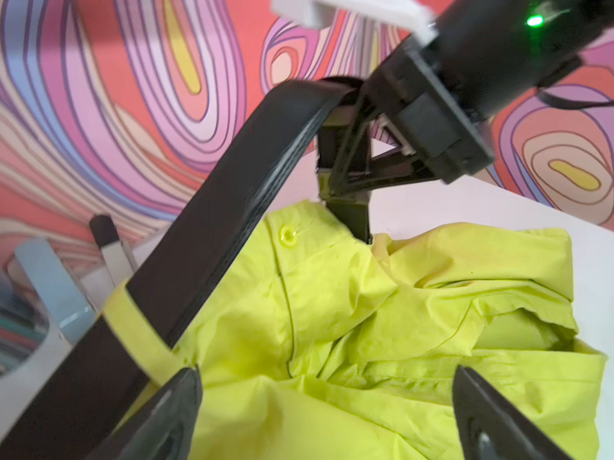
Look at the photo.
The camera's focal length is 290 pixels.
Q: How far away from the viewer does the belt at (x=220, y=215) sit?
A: 5.5 inches.
